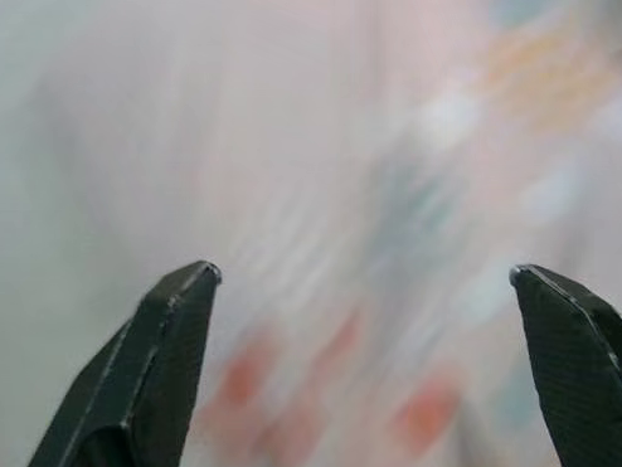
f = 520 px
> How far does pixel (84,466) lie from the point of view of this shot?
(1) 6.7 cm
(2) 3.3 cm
(1) 6.7 cm
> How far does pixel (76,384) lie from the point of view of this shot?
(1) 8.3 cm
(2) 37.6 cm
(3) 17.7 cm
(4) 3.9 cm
(1) 8.3 cm
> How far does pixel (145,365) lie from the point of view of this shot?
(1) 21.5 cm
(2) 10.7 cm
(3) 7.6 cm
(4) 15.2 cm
(3) 7.6 cm
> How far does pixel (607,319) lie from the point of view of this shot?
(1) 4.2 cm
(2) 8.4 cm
(2) 8.4 cm
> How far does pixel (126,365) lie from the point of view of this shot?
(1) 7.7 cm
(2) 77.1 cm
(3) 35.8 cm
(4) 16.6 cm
(1) 7.7 cm
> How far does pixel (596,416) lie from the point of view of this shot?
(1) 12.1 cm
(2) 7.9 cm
(2) 7.9 cm
